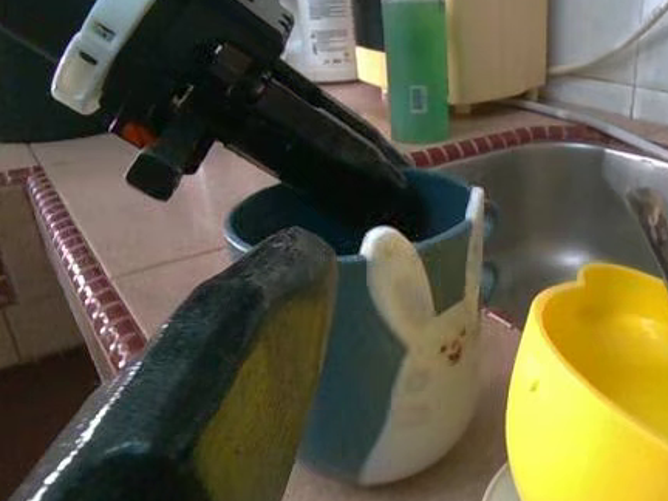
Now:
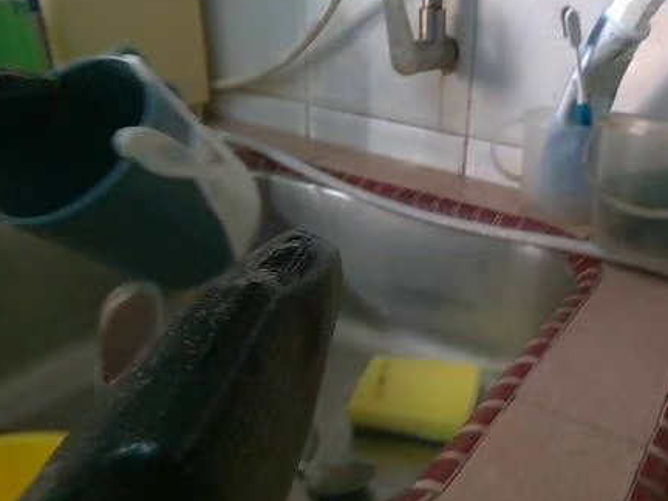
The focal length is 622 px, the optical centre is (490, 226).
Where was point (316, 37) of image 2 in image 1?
[654, 24]
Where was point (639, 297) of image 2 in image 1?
out of view
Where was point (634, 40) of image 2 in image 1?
out of view
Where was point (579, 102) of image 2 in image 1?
out of view
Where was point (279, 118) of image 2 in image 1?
[605, 99]
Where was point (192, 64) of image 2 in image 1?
[537, 52]
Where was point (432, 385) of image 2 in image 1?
out of view
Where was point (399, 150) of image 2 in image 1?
out of view
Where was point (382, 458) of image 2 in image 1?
out of view
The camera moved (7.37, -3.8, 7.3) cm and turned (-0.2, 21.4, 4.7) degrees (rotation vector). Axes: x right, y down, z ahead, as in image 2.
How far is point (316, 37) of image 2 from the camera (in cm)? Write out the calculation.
In image 1: (654, 24)
Lens distortion: small
Without the rotation = (654, 24) rotated by (0.2, -21.4, -4.7) degrees = (401, 23)
Shift in x = 401 - 316 = 85 px
Pixels from centre = 401 - 490 = -89 px
Depth = (focal length * move right - pixels from centre * move ahead) / shift = (622 * 7.37 - (-89) * 7.3) / 85 = (4584.14 - (-649.7)) / 85 = 5233.84 / 85 = 61.6 cm
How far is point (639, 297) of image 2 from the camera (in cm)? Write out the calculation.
In image 1: out of view, so can't triangulate
Depth ~ 39.6 cm
